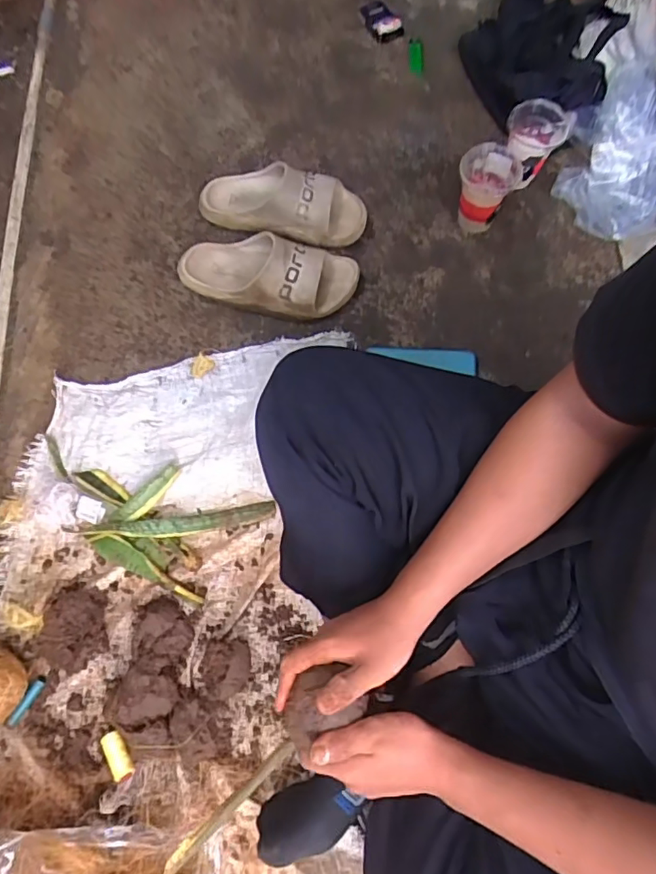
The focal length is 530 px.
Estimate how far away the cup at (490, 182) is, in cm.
87.9
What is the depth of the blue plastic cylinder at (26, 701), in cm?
67.7
